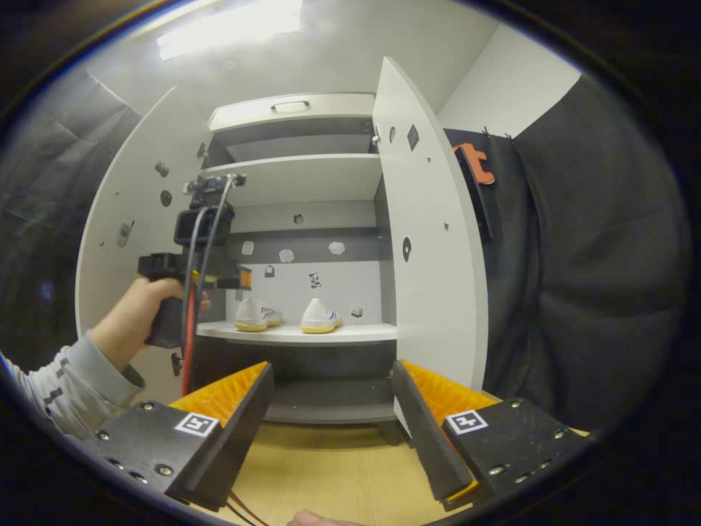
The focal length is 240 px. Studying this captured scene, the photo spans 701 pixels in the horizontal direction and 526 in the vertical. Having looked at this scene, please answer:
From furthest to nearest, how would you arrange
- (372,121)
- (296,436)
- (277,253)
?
(277,253), (372,121), (296,436)

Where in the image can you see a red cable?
[188,343]

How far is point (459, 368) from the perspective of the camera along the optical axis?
0.622ft

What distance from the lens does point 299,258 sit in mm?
731

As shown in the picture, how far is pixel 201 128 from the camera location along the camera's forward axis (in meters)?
0.443

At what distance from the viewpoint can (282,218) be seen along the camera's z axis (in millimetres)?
753

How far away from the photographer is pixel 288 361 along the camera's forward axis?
639mm

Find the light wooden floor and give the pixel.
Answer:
(323, 475)

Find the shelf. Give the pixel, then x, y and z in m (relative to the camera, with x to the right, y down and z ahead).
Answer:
(298, 337), at (-0.100, 0.163, 0.423)

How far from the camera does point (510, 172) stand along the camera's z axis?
2.867 ft

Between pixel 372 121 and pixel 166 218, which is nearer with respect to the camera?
pixel 166 218

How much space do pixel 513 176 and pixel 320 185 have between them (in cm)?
95.4

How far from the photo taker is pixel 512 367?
78.6 cm

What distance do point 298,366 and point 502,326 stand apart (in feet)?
2.694

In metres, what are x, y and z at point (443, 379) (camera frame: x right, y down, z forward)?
(0.055, 0.074, 0.111)

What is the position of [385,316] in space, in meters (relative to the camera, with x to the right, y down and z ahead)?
(0.103, 0.173, 0.644)

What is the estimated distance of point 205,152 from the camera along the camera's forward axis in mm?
490

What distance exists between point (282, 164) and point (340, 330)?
488mm

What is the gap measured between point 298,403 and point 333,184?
0.667 metres

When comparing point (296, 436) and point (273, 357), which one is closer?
point (296, 436)
